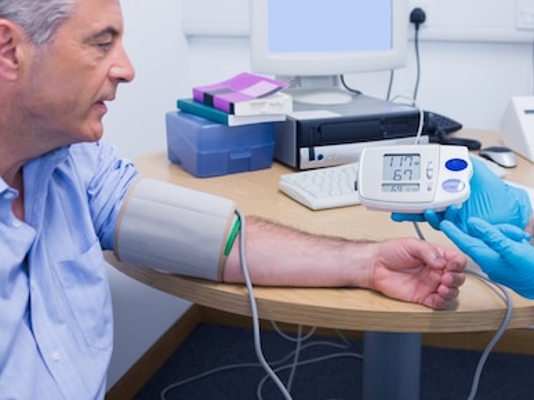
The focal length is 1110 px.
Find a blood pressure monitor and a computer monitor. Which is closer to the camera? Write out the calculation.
Blood pressure monitor: at (413, 177), depth ~ 163.3 cm
Computer monitor: at (326, 10), depth ~ 227.0 cm
Comparison: 163.3 < 227.0
Closer to the camera: blood pressure monitor
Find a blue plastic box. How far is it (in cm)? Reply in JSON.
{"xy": [218, 145], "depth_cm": 204.2}
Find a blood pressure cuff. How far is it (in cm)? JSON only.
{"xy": [175, 229], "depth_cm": 163.7}
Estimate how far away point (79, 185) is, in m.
1.64
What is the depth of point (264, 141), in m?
2.10
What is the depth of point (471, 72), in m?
2.68
